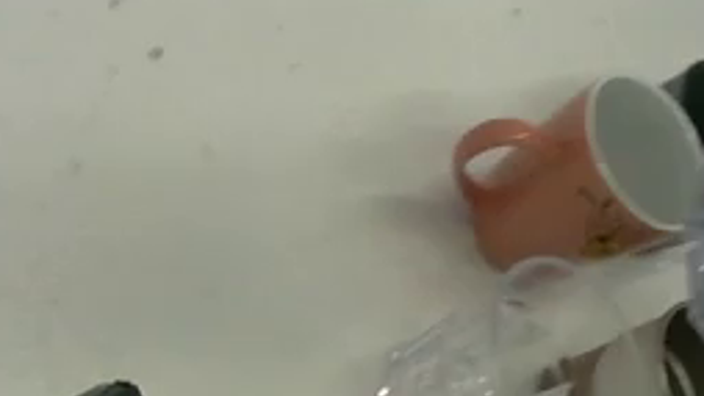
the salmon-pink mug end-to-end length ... 4.6in
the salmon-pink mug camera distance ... 18.9in
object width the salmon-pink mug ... 2.8in
